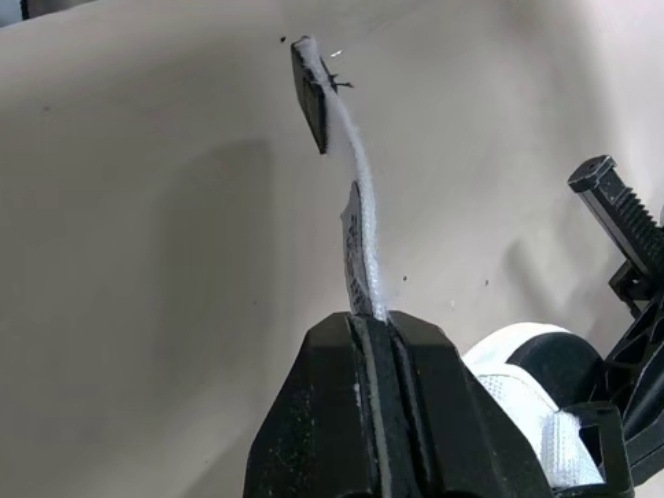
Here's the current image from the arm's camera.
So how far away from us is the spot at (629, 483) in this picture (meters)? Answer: 0.110 meters, roughly.
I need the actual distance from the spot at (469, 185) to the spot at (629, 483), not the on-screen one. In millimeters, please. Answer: Roughly 108 millimeters.
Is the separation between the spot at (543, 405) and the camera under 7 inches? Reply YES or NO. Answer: YES.
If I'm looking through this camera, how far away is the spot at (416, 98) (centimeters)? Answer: 17.7 centimeters.
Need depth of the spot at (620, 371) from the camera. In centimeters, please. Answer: That's 16.0 centimeters.
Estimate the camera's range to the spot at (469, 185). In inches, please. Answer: Roughly 7.5 inches from the viewpoint.
